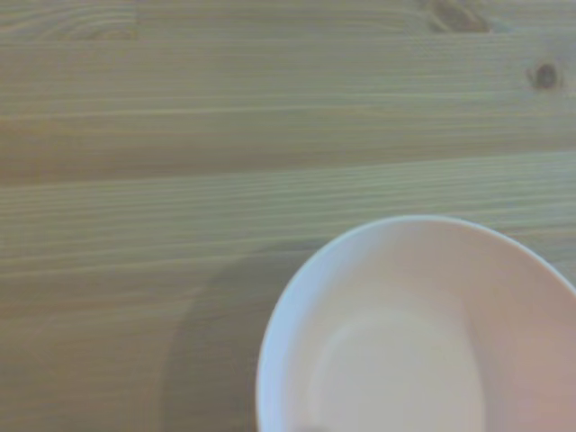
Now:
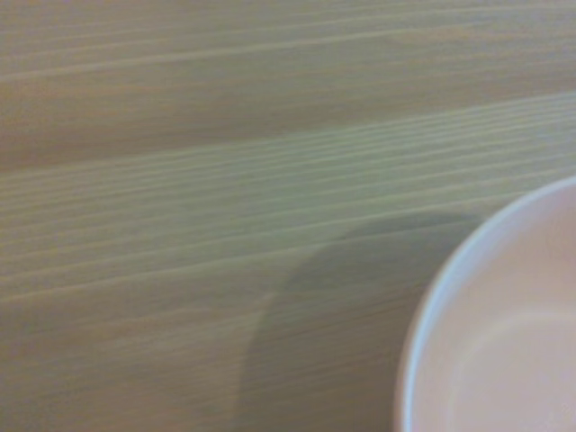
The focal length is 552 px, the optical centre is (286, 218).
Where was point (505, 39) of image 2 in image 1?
[392, 118]
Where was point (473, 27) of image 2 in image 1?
[370, 107]
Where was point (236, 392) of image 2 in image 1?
[163, 356]
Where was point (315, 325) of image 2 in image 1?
[226, 313]
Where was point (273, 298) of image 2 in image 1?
[197, 291]
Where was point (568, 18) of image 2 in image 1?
[443, 105]
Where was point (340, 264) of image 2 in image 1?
[250, 271]
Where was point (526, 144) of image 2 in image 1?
[398, 195]
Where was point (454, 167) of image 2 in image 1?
[343, 208]
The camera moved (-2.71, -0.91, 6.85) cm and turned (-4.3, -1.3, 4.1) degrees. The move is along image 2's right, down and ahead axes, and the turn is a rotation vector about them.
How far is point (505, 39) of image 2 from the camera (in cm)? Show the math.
Match in image 1: (392, 118)
Lens distortion: small
Corrected for the turn = (392, 118) rotated by (4.3, 1.3, -4.1) degrees = (398, 66)
Disparity in x = 398 - 505 = -107 px
Pixels from centre = 398 - 286 = 112 px
Depth = (focal length · move right - pixels from centre · move ahead) / disparity = (552 · (-2.71) - 112 · 6.85) / (-107) = (-1495.92 - 767.2) / (-107) = -2263.12 / (-107) = 21.2 cm
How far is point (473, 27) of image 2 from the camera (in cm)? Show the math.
Match in image 1: (370, 107)
Lens distortion: small
Corrected for the turn = (370, 107) rotated by (4.3, 1.3, -4.1) degrees = (375, 56)
Disparity in x = 375 - 473 = -98 px
Pixels from centre = 375 - 286 = 89 px
Depth = (focal length · move right - pixels from centre · move ahead) / disparity = (552 · (-2.71) - 89 · 6.85) / (-98) = (-1495.92 - 609.65) / (-98) = -2105.57 / (-98) = 21.5 cm
